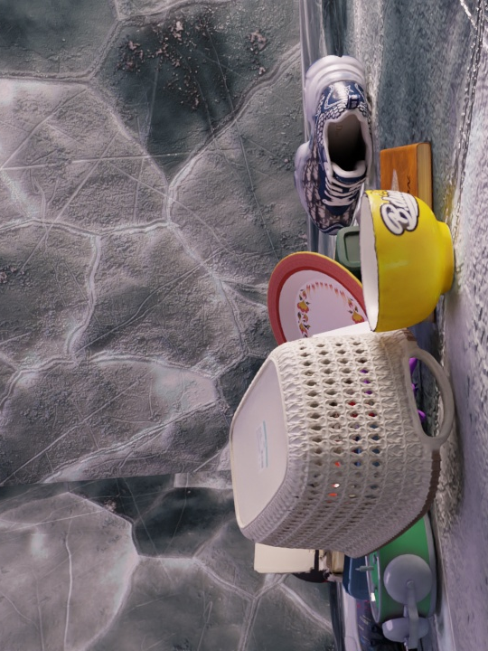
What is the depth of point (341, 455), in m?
0.700
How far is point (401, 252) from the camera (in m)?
0.651
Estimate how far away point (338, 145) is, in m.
1.093
